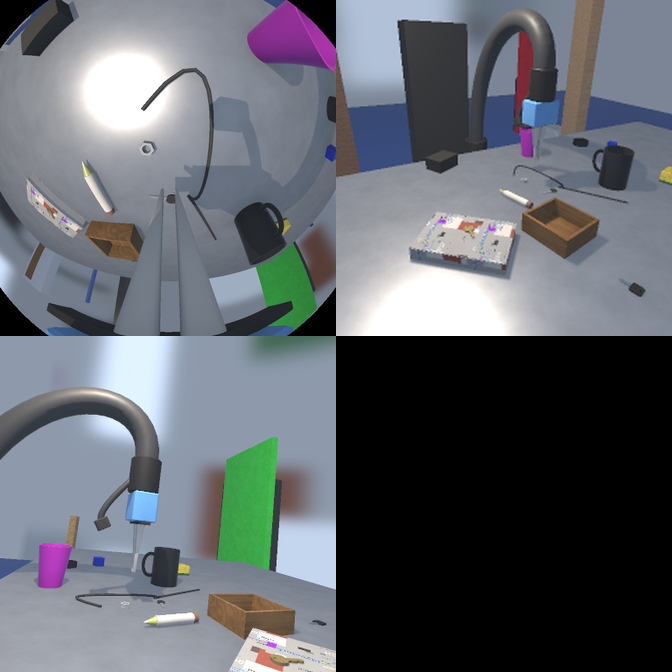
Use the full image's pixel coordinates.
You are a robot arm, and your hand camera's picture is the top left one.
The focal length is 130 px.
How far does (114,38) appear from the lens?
0.281ft

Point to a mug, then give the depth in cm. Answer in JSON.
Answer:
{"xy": [260, 231], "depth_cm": 16.2}

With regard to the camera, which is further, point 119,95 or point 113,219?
point 113,219

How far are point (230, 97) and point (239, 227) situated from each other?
23.5cm

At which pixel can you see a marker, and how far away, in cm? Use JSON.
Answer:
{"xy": [97, 190], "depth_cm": 17.9}

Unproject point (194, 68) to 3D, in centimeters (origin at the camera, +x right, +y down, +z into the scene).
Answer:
(2.9, -10.7, 10.7)

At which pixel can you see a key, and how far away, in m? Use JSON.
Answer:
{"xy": [167, 198], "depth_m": 0.199}

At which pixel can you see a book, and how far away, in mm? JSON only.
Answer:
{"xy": [55, 205], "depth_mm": 203}

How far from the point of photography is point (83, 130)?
0.146 meters

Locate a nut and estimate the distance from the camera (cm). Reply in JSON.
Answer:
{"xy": [145, 151], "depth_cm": 15.9}

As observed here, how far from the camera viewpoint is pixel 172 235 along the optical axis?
263 millimetres

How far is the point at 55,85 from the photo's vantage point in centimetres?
10.6

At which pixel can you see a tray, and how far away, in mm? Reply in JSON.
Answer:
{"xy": [115, 235], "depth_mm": 216}

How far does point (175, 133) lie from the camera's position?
0.150 metres

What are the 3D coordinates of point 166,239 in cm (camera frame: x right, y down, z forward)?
(-0.2, 17.0, 27.4)

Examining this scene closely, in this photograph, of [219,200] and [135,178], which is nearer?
[135,178]

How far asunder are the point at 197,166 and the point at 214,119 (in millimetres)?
68

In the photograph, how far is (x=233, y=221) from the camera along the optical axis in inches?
9.56

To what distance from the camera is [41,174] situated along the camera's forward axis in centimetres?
18.4

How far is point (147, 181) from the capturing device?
0.187m

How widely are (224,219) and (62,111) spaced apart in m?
0.350

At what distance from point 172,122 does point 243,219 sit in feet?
0.726

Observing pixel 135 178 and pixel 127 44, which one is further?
pixel 135 178
